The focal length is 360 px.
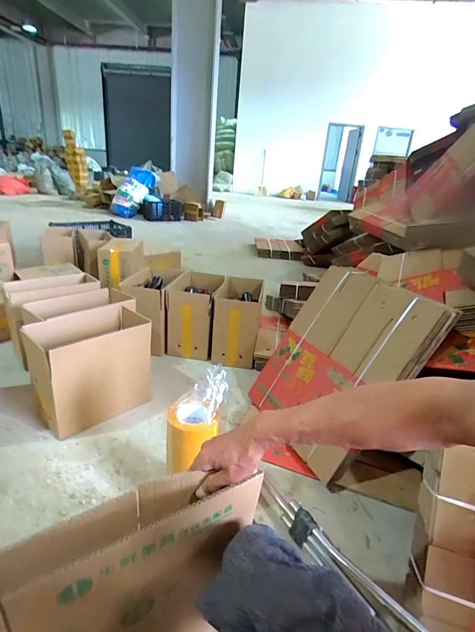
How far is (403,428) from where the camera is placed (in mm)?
430

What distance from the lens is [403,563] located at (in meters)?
0.895

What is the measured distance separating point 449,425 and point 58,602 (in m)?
0.501

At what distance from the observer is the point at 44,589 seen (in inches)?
15.87

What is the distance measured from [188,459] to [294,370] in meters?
0.689

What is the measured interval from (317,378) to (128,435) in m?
0.701

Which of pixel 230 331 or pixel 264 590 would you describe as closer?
pixel 264 590

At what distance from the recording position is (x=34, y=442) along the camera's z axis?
1.174 m

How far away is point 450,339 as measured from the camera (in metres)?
1.147

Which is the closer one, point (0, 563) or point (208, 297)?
point (0, 563)

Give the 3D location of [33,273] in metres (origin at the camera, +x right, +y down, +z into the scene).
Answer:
(-1.253, -0.259, 2.205)

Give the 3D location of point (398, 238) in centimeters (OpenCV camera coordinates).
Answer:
(98.9, -47.5, 221.2)

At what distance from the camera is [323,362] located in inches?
50.63

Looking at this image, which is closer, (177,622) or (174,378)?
(177,622)

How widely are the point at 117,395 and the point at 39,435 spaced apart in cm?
28.3

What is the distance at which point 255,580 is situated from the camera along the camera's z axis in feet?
1.357

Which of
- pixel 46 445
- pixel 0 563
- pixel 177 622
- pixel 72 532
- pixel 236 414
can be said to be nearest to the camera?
pixel 0 563

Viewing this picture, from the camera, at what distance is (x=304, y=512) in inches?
35.77

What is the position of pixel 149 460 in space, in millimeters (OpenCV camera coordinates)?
(-296, 488, 1199)

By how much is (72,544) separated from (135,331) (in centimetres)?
86.4

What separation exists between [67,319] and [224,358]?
2.515ft

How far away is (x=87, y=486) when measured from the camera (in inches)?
40.15

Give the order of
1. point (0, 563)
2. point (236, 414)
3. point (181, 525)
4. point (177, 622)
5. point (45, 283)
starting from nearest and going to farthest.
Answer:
1. point (0, 563)
2. point (181, 525)
3. point (177, 622)
4. point (236, 414)
5. point (45, 283)
